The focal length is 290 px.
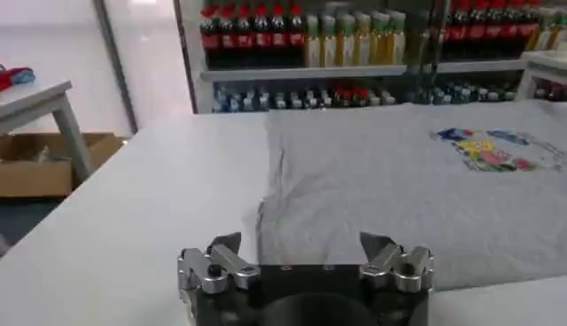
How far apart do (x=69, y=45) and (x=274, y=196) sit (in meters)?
2.084

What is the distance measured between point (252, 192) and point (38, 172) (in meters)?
1.882

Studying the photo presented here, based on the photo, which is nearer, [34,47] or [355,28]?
[355,28]

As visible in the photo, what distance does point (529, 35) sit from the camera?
4.065ft

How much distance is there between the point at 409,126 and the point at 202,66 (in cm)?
101.3

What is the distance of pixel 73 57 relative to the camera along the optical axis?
180.0 cm

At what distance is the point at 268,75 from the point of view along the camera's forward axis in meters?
1.249

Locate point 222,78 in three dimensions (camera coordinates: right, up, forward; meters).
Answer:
(-0.266, 0.383, 1.264)

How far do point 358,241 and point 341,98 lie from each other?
3.779 ft

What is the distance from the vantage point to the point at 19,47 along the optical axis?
5.808 feet

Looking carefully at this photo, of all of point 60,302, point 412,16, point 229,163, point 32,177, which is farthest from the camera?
point 32,177

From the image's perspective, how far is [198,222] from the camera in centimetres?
29.5

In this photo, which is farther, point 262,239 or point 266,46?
point 266,46

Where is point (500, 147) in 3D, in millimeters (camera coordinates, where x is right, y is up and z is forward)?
(313, 28, 421)

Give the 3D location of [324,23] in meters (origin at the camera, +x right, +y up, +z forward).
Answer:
(0.168, 0.596, 1.211)

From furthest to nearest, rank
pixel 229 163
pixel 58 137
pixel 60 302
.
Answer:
pixel 58 137 > pixel 229 163 > pixel 60 302

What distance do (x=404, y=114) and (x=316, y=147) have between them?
219mm

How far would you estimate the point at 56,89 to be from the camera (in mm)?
857

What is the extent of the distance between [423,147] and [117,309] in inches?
16.27

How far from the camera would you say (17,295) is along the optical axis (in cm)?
22.5

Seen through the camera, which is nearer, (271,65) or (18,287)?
(18,287)

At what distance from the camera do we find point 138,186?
35.7cm

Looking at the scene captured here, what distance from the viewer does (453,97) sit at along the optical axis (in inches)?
53.64
